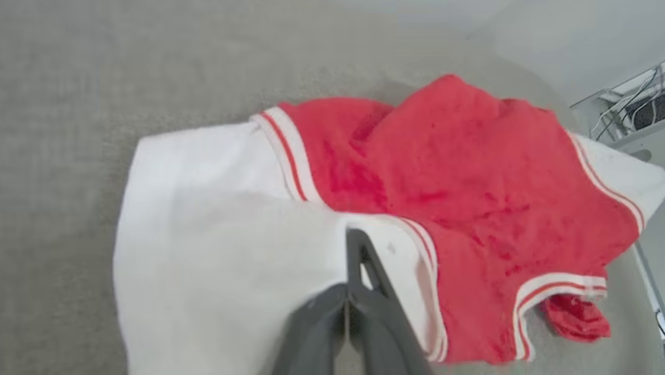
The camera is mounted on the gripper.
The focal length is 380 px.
### What distance is point x=98, y=180 from the camera at? (Unit: millimetres) Just the number.
166

### Give the 3D distance separating point x=5, y=71 and point x=98, y=180. (Unit: millimetres) Just the number.
61

### Depth to point x=112, y=266, please. (Unit: millimetres) Just the number.
157

### how far is point x=101, y=31 from point x=112, y=266 in real life
(Unit: millimetres) Just the number.
119

### depth from camera for point x=5, y=71
(Unit: millimetres) Just the number.
162

